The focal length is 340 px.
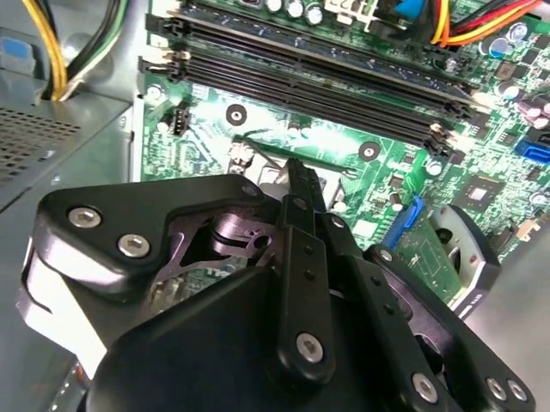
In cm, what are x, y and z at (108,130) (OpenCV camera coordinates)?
(-8.3, -3.7, 16.9)

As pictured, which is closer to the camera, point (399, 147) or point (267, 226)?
point (267, 226)

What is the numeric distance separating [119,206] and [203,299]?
2.9 centimetres

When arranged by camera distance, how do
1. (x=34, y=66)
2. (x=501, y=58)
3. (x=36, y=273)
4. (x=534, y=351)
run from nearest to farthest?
(x=36, y=273) < (x=501, y=58) < (x=34, y=66) < (x=534, y=351)

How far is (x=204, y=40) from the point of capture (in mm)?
158

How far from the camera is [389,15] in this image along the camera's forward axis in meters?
0.135

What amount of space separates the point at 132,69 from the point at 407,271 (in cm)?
16.7

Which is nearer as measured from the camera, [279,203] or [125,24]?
[279,203]

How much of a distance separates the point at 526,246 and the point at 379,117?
0.139 m

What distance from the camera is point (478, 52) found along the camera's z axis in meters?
0.157

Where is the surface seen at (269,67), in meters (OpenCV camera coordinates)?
(-0.002, -0.067, 0.165)

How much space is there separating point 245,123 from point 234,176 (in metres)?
0.076

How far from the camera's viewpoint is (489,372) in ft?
0.276

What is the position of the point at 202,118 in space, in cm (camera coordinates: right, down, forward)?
(-3.9, -4.6, 18.4)

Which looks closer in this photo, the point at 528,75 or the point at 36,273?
the point at 36,273

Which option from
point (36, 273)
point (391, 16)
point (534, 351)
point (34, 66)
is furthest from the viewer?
point (534, 351)

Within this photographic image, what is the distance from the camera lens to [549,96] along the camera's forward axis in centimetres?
16.3

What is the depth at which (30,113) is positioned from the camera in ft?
0.507

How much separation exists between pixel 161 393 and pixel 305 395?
0.025 meters

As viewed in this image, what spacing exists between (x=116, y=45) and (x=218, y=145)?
0.237 ft

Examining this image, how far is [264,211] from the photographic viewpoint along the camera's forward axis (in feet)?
0.383

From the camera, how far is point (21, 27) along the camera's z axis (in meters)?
0.172

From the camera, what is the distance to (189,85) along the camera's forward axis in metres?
0.174
